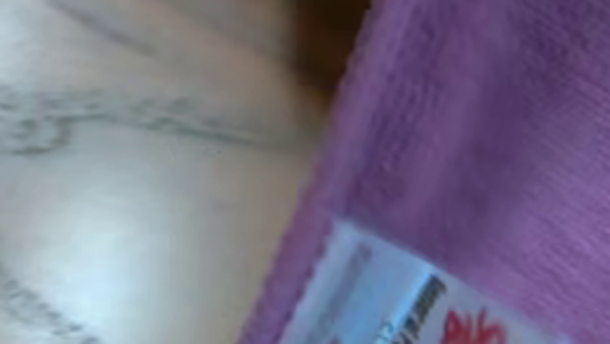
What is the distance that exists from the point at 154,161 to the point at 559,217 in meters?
0.075

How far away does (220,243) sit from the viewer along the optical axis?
141 mm

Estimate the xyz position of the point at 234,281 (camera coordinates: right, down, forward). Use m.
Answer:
(-0.014, 0.021, 0.145)

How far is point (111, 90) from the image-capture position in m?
0.127

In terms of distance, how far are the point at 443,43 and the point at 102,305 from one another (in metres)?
0.080

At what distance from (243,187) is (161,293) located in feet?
0.091

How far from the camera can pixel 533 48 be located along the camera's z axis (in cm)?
13.7

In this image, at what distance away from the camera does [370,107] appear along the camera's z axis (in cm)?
13.3

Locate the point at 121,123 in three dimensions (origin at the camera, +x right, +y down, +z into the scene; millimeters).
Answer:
(-32, -8, 129)

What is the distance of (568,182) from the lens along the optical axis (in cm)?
14.5

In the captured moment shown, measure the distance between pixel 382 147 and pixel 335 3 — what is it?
1.07 inches

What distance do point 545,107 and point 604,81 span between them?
10 mm

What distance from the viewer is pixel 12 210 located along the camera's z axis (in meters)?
0.135

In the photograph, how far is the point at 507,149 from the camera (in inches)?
5.59

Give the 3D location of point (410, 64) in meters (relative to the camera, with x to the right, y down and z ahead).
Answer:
(0.018, -0.018, 0.134)

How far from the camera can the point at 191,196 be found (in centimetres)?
13.6

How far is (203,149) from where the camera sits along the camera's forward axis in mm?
133
